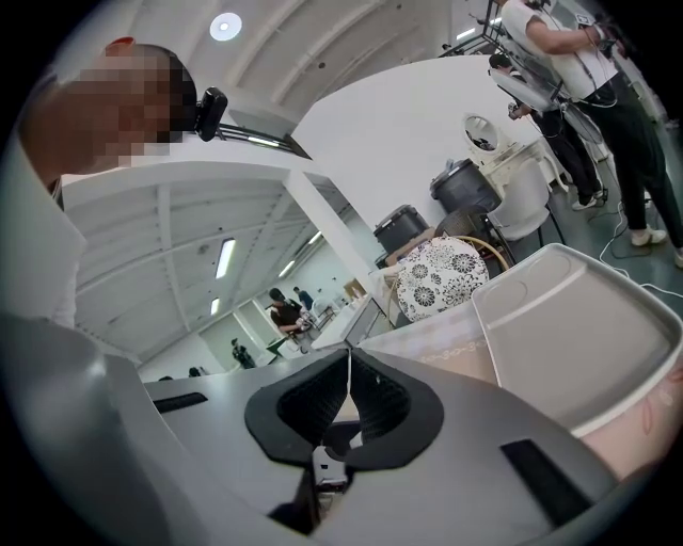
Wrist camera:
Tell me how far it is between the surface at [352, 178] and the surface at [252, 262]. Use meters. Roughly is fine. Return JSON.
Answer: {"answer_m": 3.1}
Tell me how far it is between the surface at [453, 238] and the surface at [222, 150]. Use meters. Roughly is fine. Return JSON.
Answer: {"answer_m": 2.0}
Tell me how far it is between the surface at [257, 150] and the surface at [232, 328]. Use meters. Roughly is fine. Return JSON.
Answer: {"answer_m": 5.0}
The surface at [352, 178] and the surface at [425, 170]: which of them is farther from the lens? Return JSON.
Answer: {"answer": "surface at [352, 178]"}
